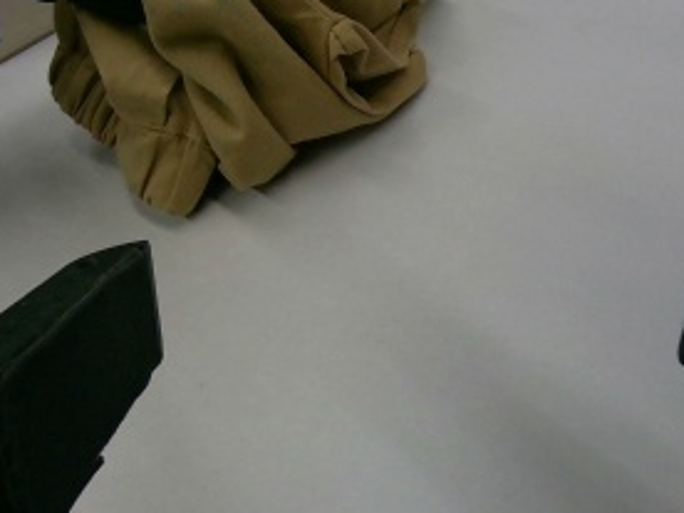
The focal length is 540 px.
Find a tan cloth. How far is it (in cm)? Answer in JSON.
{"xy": [271, 60], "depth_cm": 21.0}
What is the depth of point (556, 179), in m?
0.206
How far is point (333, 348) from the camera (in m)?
0.179
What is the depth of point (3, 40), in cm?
38.1
